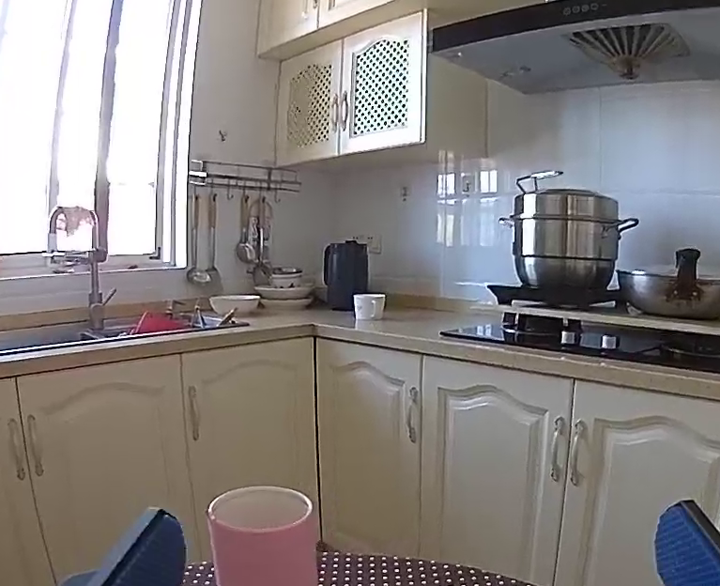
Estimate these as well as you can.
Question: I want to know how far the surface at (391, 140) is from the surface at (369, 134). Give it in metres.
Answer: 0.11 metres

Question: Relative to the camera, is the surface at (391, 140) nearer than the surface at (534, 253)?
Answer: No

Question: Depth comparison between the surface at (435, 286) and the surface at (626, 83): which is farther?
Answer: The surface at (435, 286)

Question: At what distance from the camera does the surface at (339, 278) appear, in metres?
Answer: 2.06 metres

Question: Give me the depth of the surface at (369, 134). Give it in metres.
Answer: 1.91 metres

Question: Find out if the surface at (621, 480) is farther than 0.5 metres from the camera
Answer: Yes

Question: Measure the surface at (339, 278) to the surface at (534, 253), straight line. Give it in metres.
Answer: 0.81 metres

